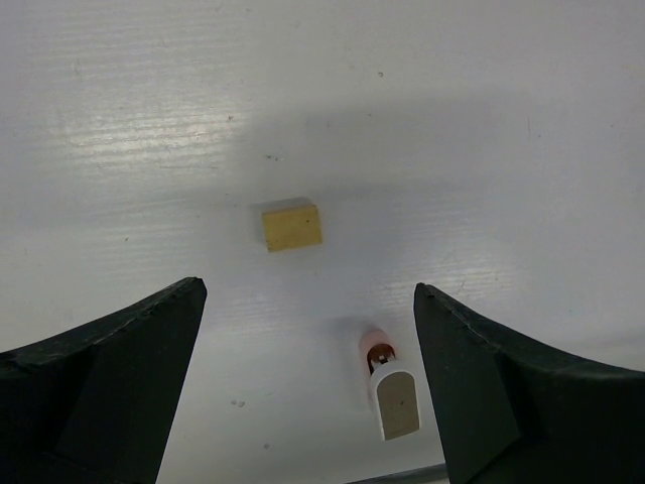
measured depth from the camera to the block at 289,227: 22 centimeters
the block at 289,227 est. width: 3 centimeters
